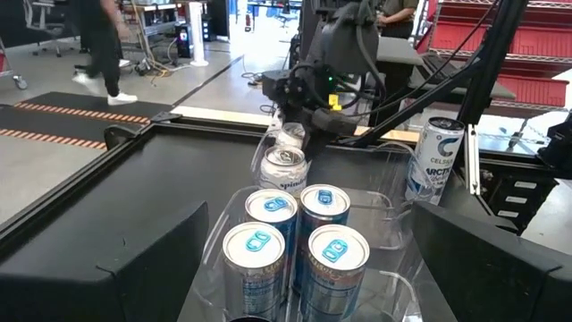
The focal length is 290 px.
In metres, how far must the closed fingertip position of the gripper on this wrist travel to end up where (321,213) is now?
0.180

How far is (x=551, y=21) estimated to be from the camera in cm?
238.0

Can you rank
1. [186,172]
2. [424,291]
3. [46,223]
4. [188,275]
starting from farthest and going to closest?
[186,172], [46,223], [424,291], [188,275]

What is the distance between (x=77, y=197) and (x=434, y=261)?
0.584 metres

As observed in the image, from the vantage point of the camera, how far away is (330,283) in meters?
0.235

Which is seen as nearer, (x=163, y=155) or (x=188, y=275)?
(x=188, y=275)

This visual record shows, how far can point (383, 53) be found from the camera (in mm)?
1137

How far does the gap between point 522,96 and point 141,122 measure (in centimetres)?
366.8

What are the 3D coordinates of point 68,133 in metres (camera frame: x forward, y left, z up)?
(2.589, 1.984, 0.276)

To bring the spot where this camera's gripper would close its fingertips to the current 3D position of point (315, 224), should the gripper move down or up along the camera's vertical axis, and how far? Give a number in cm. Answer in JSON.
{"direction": "down", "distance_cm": 4.0}

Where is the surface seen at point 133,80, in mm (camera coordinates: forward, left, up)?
(4088, 2197, 1195)

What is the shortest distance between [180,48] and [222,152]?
514.9cm

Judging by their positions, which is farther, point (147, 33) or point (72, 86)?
point (147, 33)

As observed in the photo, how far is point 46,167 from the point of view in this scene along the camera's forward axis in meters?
2.112

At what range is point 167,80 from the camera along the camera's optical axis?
4.141m

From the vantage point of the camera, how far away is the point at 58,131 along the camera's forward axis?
262.8 centimetres

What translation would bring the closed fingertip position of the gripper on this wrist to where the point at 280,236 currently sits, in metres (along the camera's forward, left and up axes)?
(0.144, 0.017, -0.044)

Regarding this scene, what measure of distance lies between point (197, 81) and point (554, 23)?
3.947 meters

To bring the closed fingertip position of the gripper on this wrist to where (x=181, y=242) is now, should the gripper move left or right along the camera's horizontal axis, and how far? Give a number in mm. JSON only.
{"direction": "left", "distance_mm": 41}

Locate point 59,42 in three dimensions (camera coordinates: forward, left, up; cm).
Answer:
(502.7, 401.1, 213.3)

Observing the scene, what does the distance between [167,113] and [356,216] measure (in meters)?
0.599

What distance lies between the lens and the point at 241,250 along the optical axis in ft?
0.777

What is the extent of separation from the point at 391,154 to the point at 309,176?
9.29 inches

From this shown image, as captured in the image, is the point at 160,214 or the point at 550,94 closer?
the point at 160,214

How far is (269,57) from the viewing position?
507.8cm

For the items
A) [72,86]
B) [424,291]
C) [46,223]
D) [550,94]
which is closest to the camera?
[424,291]

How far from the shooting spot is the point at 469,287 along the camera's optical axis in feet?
0.257
